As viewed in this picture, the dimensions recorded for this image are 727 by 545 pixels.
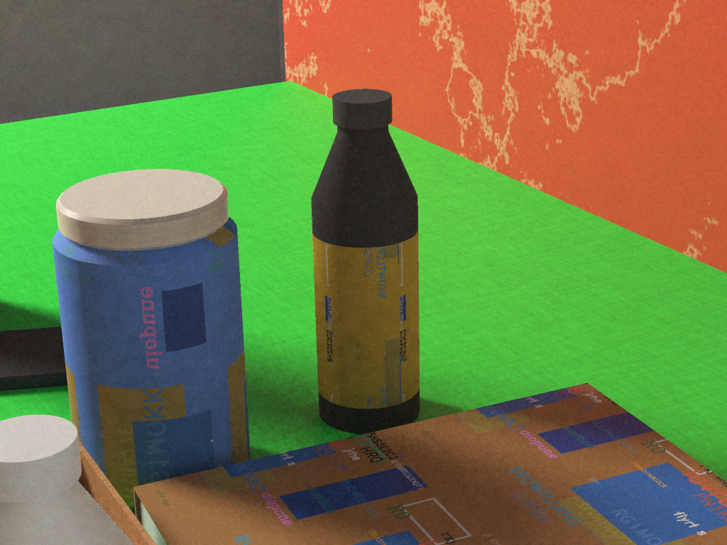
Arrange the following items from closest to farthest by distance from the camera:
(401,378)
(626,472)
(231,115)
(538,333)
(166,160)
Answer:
(626,472)
(401,378)
(538,333)
(166,160)
(231,115)

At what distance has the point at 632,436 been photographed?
2.242 ft

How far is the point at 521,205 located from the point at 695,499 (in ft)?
1.627

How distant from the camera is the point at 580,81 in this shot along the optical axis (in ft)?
3.470

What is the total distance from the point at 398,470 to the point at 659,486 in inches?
4.65

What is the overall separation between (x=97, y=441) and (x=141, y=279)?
90mm

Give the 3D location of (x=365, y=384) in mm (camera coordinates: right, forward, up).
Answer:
(1, 741, -58)

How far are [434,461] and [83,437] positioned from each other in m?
0.167

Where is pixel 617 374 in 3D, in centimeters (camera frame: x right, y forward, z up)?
(14.5, 81.4, -5.8)

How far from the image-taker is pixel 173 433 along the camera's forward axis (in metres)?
0.663

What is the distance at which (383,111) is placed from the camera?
706 mm

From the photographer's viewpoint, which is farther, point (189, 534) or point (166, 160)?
point (166, 160)

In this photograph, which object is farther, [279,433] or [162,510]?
[279,433]

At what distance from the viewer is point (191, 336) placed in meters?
0.650

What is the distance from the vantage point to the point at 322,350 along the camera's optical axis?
0.749 meters

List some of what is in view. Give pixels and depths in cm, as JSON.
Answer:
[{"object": "jar", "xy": [152, 324], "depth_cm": 64.2}]

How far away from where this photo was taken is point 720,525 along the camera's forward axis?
60.7 centimetres

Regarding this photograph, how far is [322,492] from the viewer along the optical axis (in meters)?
0.641
